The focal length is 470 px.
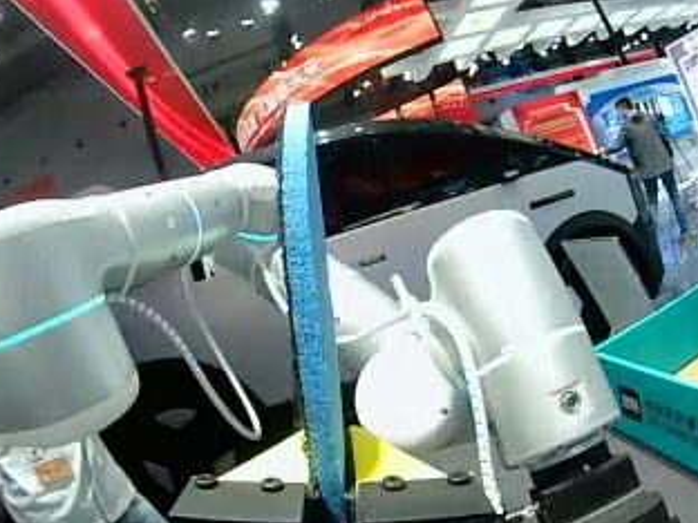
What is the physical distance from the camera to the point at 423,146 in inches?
111.60

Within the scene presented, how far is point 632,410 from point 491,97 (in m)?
6.717

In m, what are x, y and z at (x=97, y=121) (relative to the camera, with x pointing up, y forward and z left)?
(1.863, 5.475, 3.324)

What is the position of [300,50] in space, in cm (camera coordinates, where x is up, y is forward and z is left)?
(298.4, 621.1, 66.2)

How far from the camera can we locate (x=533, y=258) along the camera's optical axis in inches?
13.15

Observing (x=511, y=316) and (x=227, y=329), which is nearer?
(x=511, y=316)

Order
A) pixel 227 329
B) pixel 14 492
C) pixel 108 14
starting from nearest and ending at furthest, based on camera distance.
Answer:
pixel 14 492
pixel 227 329
pixel 108 14

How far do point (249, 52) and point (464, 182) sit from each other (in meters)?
4.960

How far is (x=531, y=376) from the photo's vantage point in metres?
0.294

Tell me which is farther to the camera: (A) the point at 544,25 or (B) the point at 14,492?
(A) the point at 544,25

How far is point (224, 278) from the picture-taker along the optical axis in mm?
2630

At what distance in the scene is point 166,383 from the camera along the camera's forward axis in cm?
271.7

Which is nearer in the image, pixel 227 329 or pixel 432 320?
pixel 432 320

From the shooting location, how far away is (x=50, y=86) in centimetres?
537.2

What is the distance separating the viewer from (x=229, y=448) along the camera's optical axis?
2721 millimetres

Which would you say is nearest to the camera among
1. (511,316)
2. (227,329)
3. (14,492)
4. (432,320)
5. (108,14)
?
(511,316)

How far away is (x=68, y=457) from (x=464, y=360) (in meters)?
1.146

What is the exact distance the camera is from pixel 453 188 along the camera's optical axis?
111.53 inches

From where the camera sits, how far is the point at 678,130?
17.837 ft

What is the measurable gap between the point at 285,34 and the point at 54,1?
345.9 centimetres

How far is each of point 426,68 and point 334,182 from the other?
4.496m

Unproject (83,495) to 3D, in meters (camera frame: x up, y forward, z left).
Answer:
(-0.619, 0.998, 0.693)

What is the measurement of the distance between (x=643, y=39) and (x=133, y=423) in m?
8.846
